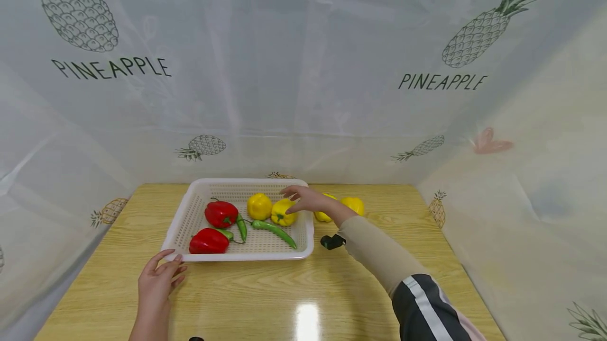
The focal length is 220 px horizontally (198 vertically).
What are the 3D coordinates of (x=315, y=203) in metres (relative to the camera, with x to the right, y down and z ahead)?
(0.027, 0.083, 0.491)

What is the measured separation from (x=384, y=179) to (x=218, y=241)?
587mm

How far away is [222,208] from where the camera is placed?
1.984 feet

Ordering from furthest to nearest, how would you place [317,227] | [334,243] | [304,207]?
[317,227] → [304,207] → [334,243]

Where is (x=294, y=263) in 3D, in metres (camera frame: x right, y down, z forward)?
(-0.024, 0.272, 0.570)

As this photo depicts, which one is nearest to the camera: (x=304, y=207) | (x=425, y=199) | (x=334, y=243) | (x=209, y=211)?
(x=334, y=243)

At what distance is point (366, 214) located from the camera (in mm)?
706

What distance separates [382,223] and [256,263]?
397 mm

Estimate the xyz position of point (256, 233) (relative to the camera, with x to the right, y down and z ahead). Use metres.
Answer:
(-0.135, 0.203, 0.630)

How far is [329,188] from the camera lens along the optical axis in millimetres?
762

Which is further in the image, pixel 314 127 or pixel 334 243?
pixel 314 127

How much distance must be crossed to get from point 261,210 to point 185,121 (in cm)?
32.1

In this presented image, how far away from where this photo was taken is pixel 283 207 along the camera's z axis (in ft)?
2.023

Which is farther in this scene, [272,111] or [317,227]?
[317,227]

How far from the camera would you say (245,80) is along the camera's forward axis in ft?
1.339

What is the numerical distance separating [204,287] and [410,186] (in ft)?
2.464

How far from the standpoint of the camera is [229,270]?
551 mm

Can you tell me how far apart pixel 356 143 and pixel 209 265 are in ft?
1.704

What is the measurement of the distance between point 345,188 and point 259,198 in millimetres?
316

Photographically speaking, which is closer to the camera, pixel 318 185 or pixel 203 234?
pixel 203 234

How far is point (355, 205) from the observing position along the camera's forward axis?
648 millimetres

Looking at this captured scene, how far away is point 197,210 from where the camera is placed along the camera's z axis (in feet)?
2.028

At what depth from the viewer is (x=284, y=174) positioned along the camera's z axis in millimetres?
711
